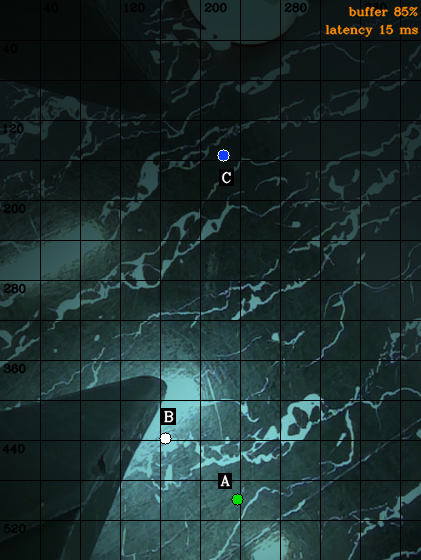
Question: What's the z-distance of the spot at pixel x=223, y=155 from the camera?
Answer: 14.4 in.

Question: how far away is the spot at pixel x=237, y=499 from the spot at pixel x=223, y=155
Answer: 10.2 in.

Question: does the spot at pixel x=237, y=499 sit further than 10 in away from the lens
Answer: Yes.

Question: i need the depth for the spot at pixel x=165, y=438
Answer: 13.3 in.

